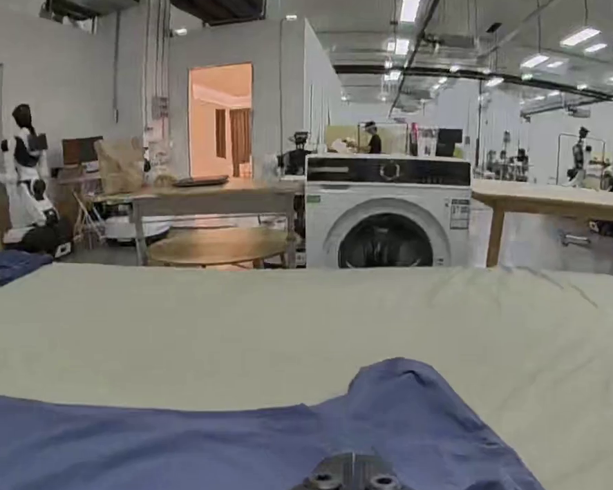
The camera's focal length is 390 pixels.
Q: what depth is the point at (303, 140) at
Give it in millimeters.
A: 2781 mm
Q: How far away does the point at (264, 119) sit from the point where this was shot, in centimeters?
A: 621.6 cm
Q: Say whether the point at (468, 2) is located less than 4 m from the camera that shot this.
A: no
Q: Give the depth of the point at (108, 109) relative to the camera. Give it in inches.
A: 224.7 in
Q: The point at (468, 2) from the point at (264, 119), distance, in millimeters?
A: 5539 mm
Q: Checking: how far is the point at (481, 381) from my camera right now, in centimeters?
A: 44.4 cm
